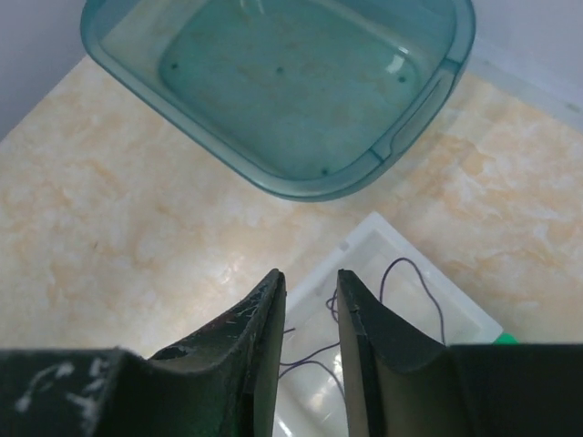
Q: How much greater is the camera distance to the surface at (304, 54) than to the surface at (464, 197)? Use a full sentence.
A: Subtracting the depth of the surface at (464, 197) from that of the surface at (304, 54) gives 3 in.
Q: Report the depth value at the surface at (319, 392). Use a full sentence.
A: The camera's distance to the surface at (319, 392) comes out to 13 in.
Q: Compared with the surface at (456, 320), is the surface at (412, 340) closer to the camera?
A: Yes
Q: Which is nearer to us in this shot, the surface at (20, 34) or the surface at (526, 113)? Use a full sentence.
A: For the surface at (20, 34) versus the surface at (526, 113), closer to the camera is the surface at (526, 113).
